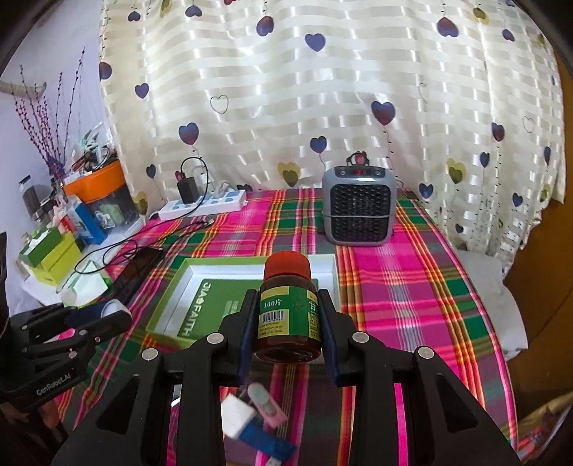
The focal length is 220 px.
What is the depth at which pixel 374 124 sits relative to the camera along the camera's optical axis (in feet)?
1.525

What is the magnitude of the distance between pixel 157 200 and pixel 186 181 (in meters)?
0.191

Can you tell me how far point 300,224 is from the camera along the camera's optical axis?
0.444 metres

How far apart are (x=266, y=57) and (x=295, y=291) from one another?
55.7cm

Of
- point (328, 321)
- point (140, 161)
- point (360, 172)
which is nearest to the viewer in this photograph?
point (328, 321)

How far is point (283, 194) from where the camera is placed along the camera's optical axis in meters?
0.574

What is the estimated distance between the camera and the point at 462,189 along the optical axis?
1.582ft

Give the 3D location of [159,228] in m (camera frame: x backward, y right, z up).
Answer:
(-0.525, -0.336, 0.032)

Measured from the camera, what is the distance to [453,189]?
504 mm

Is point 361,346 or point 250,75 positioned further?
point 250,75

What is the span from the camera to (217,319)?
0.901ft

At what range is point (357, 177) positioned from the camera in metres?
0.296

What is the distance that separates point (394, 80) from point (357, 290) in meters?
0.471

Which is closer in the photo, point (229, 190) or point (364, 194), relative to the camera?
point (364, 194)

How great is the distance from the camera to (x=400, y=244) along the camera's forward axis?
1.158 ft

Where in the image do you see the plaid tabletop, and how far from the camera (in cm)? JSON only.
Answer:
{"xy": [412, 286], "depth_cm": 27.4}

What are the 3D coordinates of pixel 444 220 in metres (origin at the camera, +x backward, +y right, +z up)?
(-0.593, 0.532, 0.067)

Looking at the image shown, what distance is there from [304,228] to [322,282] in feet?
0.483
